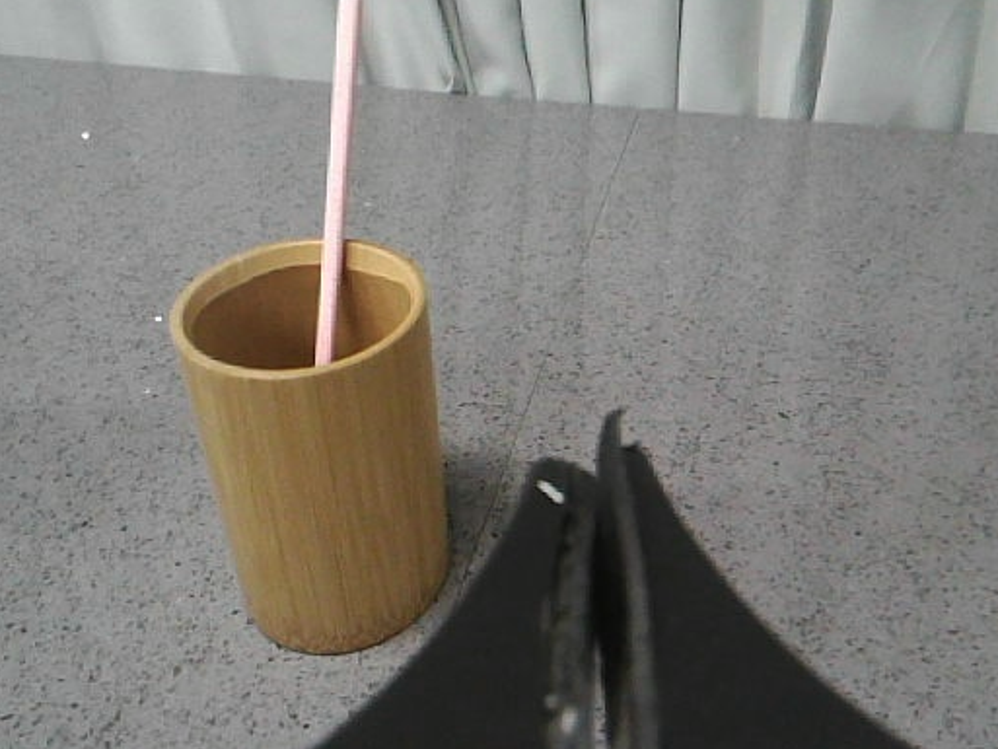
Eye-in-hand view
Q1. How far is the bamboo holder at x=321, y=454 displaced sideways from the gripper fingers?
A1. 3 in left

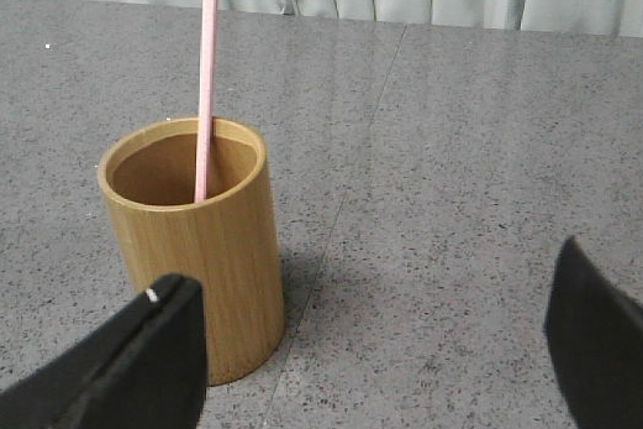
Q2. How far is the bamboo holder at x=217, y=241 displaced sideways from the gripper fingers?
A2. 3 in left

